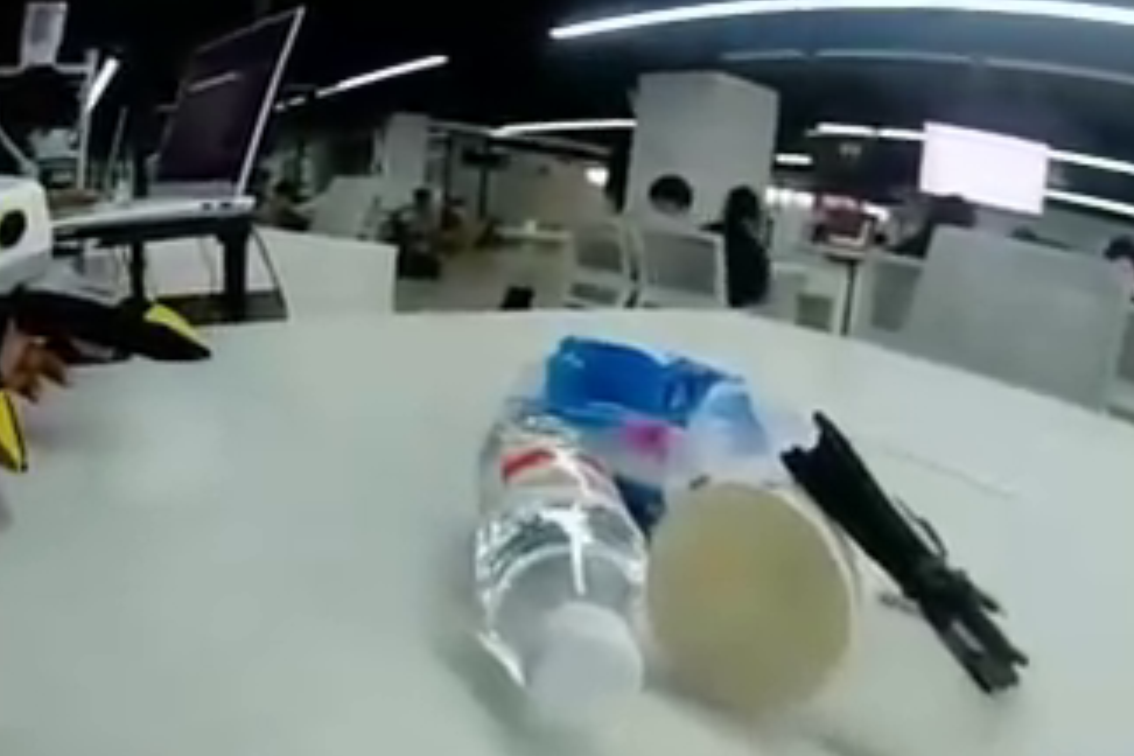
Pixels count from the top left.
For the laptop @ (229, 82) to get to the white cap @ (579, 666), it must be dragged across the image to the right.
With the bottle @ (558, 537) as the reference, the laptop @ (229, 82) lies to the left in the picture.
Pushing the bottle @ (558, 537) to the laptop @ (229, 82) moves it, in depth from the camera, farther
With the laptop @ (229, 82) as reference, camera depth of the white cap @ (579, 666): closer.
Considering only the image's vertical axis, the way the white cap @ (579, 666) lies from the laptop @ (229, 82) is down.
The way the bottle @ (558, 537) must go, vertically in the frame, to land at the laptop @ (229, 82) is up.
